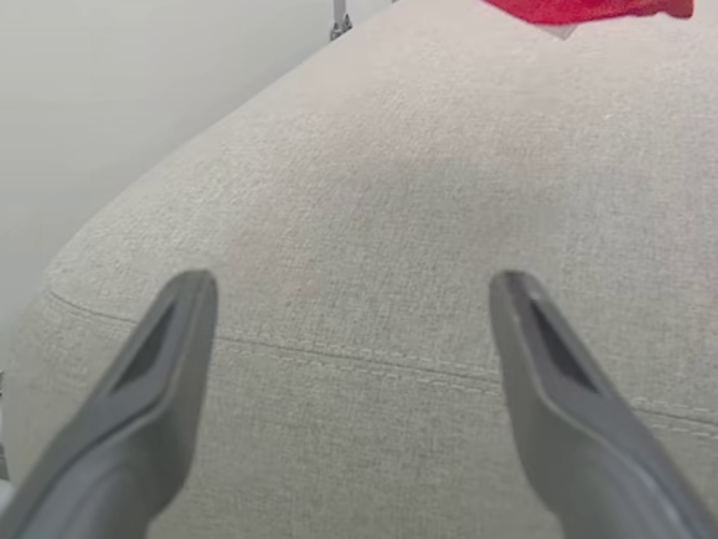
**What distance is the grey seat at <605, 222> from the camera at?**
~12.9 inches.

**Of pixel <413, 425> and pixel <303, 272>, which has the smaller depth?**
Pixel <413, 425>.

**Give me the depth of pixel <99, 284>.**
~14.2 inches.

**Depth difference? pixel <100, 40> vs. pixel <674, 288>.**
~19.6 inches.

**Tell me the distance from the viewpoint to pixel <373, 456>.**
~11.5 inches.

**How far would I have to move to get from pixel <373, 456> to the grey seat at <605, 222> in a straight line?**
~5.9 inches.

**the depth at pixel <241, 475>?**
~12.4 inches.

